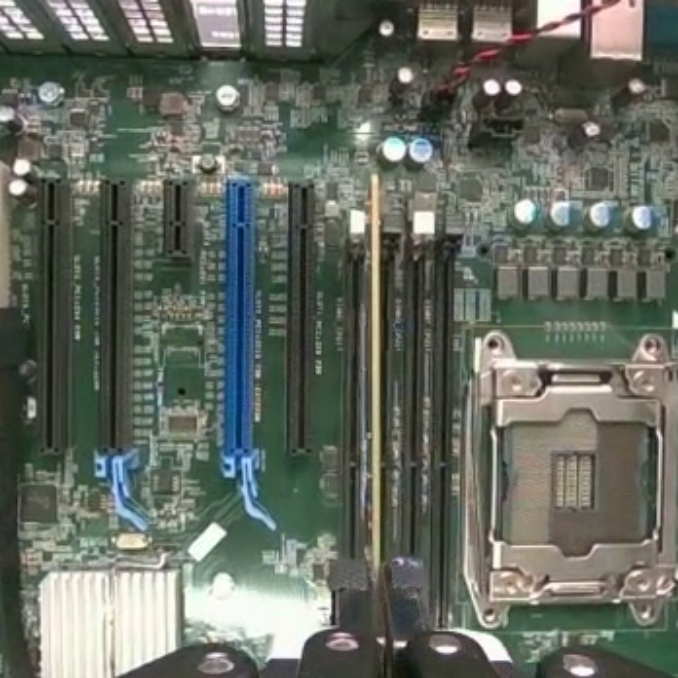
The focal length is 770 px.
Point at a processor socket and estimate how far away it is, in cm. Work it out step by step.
Location: (569, 441)
Edge pixels: (570, 362), (572, 602)
Span in the image = √((572 − 570)² + (602 − 362)²) = 240 px
Actual span ≈ 8.3 cm
Depth = focal length × actual span ÷ span in the image = 770 × 8.3 ÷ 240 = 26.6 cm
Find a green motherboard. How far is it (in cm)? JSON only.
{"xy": [127, 154], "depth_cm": 25.6}
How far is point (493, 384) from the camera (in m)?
0.263
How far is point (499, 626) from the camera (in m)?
0.266
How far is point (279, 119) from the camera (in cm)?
26.0
